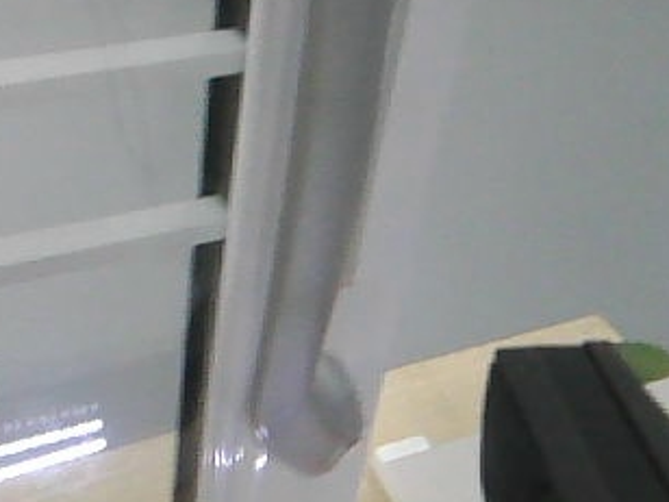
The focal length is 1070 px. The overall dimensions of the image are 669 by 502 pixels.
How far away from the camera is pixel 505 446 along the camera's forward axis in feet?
0.39

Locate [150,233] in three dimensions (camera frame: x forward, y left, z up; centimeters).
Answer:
(37.7, 6.4, 0.6)

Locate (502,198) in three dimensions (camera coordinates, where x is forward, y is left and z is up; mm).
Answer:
(1862, -287, 90)

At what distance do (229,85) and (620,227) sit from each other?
62.15 inches

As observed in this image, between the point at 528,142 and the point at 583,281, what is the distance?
0.37m

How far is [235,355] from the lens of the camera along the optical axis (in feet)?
1.59

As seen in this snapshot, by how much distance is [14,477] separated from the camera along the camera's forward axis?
0.43m

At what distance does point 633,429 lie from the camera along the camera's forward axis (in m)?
0.11

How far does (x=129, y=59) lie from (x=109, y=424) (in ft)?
0.55

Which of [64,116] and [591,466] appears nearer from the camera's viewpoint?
[591,466]

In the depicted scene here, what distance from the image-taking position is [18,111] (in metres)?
0.33

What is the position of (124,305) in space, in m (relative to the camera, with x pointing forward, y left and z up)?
(0.395, 0.077, -0.020)

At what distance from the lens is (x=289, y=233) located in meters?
0.42

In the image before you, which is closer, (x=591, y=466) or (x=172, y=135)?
(x=591, y=466)

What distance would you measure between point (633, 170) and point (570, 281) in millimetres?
351

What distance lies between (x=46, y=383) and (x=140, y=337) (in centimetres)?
3.9

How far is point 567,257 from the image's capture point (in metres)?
1.77

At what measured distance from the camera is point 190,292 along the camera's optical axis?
0.40 meters

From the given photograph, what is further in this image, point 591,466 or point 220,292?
point 220,292

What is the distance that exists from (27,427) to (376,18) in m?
0.20

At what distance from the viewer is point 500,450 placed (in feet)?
0.39
